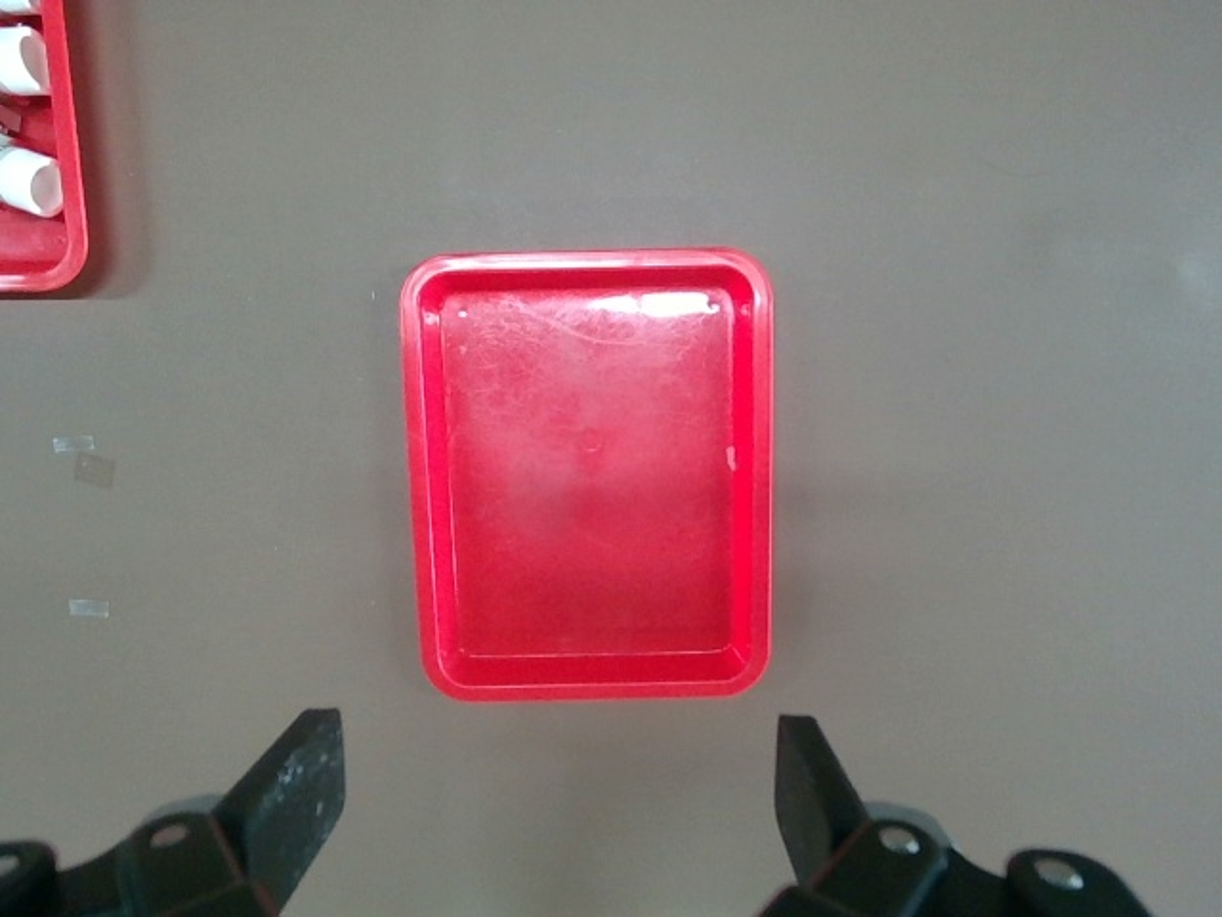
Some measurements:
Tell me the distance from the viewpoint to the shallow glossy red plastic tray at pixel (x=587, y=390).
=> 0.561 metres.
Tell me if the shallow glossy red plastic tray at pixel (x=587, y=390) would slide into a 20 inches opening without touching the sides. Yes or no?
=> Yes.
